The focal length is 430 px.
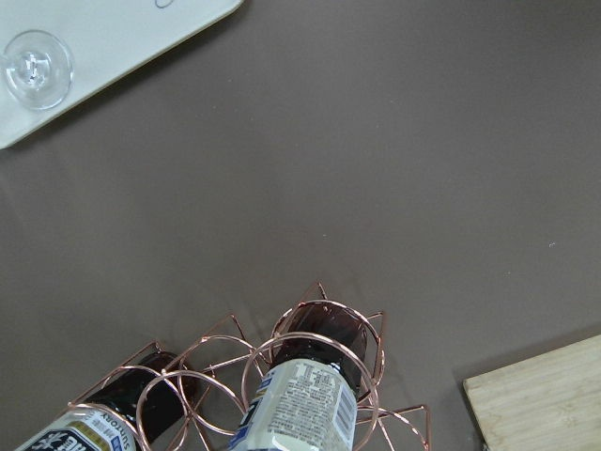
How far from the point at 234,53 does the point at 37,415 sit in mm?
425

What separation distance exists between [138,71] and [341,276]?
0.857 ft

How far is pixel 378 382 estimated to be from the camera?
1.334 ft

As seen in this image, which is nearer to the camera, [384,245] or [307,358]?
[307,358]

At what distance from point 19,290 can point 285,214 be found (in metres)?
0.286

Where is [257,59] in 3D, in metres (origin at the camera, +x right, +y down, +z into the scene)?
(-0.038, -0.143, 0.377)

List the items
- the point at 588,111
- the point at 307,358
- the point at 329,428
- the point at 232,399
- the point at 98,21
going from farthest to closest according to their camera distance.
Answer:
the point at 232,399, the point at 98,21, the point at 588,111, the point at 307,358, the point at 329,428

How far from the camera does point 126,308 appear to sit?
1.408 ft

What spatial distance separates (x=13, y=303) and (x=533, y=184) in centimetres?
51.0

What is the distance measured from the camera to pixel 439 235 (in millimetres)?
383

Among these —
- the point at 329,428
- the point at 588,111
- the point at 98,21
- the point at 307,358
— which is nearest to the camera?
the point at 329,428

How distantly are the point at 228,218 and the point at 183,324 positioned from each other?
11.6 cm

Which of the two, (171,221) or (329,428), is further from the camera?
(171,221)

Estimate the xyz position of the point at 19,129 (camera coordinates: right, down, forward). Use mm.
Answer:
(-269, -90, 412)

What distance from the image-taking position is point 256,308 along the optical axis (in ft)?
1.356

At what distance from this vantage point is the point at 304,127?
1.251 ft

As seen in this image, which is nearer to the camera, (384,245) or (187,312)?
(384,245)

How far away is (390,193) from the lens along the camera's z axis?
0.382m

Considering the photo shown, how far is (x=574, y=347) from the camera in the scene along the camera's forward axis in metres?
0.374

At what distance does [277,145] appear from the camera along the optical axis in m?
0.386

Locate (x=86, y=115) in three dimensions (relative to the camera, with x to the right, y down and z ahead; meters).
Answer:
(-0.200, -0.101, 0.403)

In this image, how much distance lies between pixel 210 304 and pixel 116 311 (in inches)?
3.82

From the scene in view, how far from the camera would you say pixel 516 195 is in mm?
370
